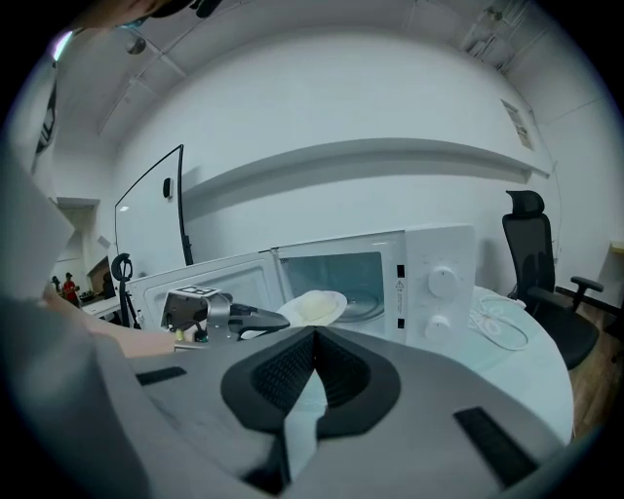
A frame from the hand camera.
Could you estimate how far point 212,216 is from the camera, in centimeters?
About 93.0 cm from the camera.
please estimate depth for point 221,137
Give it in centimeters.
It's about 71.6 cm away.
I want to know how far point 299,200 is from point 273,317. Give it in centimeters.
Somewhere around 74.7 cm.
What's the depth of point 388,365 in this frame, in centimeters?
Roughly 5.1 cm from the viewpoint.
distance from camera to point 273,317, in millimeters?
224 mm.
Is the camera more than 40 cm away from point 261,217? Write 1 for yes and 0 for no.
1
